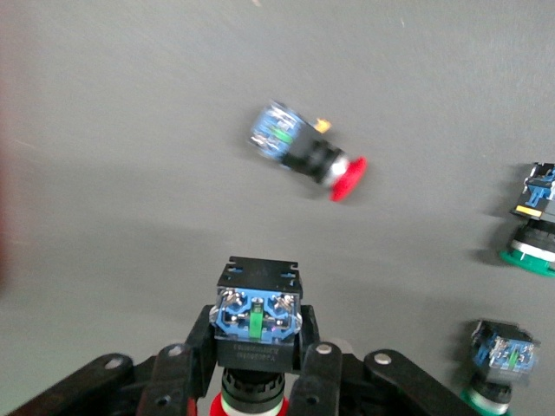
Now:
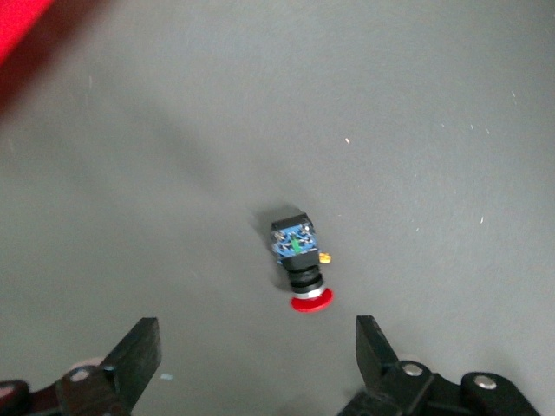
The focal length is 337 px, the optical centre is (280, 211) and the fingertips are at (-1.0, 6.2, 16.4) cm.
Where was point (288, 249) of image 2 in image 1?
[279, 145]
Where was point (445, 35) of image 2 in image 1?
out of view
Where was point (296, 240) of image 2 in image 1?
[278, 129]
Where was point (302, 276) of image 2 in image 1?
[311, 160]
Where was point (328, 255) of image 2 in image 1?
[322, 120]
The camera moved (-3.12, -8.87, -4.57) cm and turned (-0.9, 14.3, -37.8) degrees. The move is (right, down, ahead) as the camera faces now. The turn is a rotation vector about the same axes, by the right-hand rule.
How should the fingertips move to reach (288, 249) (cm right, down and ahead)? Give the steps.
Same point in image 1: (279, 145)
Lens distortion: small
Without the rotation = (279, 145) rotated by (0.9, -14.3, 37.8) degrees = (243, 125)
Disparity in y = 125 - 249 = -124 px
Pixels from centre = 125 - 211 = -86 px
Depth = (focal length × move down - pixels from centre × move ahead) / disparity = (337 × (-8.87) - (-86) × (-4.57)) / (-124) = (-2989.19 - 393.02) / (-124) = -3382.21 / (-124) = 27.3 cm
Right of the camera = (x - centre x) × depth / focal length = (288 - 280) × 27.3 / 337 = 0.6 cm
Down from the camera = (y - centre y) × depth / focal length = (249 - 211) × 27.3 / 337 = 3.1 cm
From the fingertips = (right, down, depth) - fingertips = (0.6, 3.1, 27.3) - (-1.0, 6.2, 16.4) = (1.6, -3.1, 10.9) cm
Would closing now pinch that exact spot? no
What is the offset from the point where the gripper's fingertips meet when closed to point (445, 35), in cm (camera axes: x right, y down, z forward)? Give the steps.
Same point in image 1: out of view, so can't triangulate
Depth ≈ 25.7 cm
Right of the camera ≈ 12.7 cm
Down from the camera ≈ -13.6 cm
From the fingertips = (right, down, depth) - fingertips = (12.7, -13.6, 25.7) - (-1.0, 6.2, 16.4) = (13.7, -19.8, 9.3) cm
Would closing now pinch that exact spot? no
